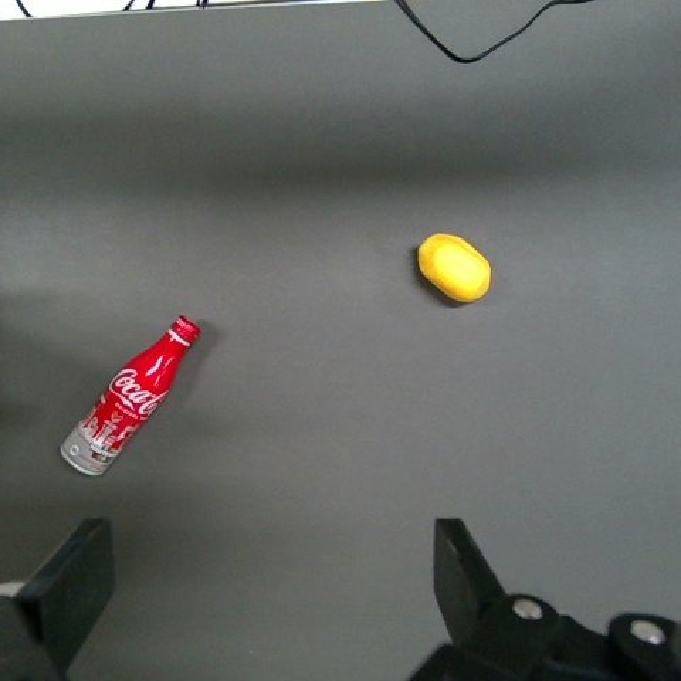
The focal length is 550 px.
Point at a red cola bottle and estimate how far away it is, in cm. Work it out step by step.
Pixel: (132, 396)
Opposite edges: (75, 468), (191, 321)
Size in pixels = √((191 − 75)² + (468 − 321)²) = 187 px
Actual size ≈ 19.4 cm
Distance = focal length × actual size ÷ size in pixels = 550 × 19.4 ÷ 187 = 57.1 cm
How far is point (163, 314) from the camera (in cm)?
60.4
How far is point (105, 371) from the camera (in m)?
0.607
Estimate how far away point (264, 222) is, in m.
0.599
